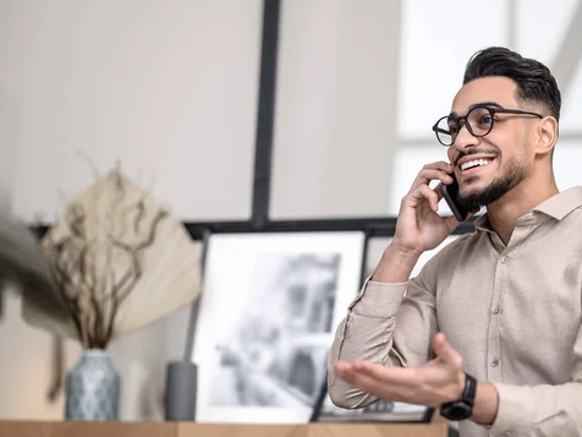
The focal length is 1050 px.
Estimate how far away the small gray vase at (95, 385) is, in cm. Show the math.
Edges: (93, 349), (93, 420)
Actual span ~ 23.5 cm
Apparent span = 420 - 349 = 71 px
Distance from the camera = focal length * actual span / apparent span = 1050 * 23.5 / 71 = 347.5 cm
